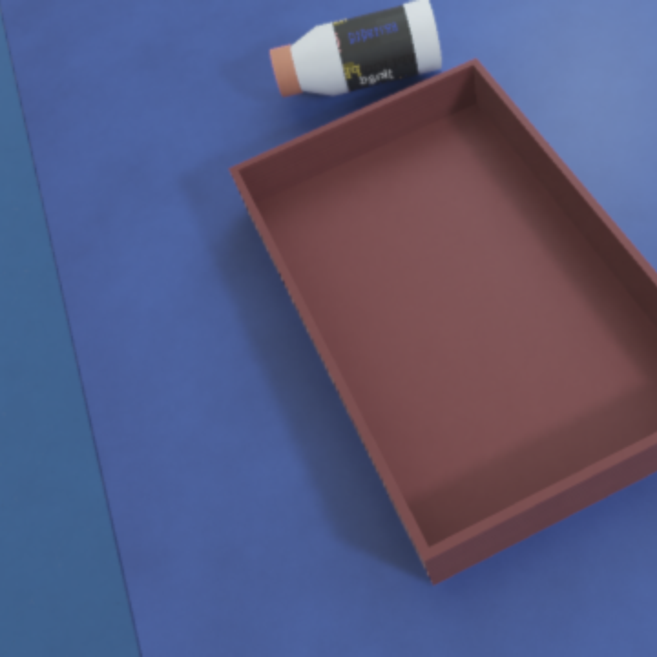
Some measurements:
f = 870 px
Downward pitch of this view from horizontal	55°
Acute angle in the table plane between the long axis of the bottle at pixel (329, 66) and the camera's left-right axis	8°
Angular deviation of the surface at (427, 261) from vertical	90°
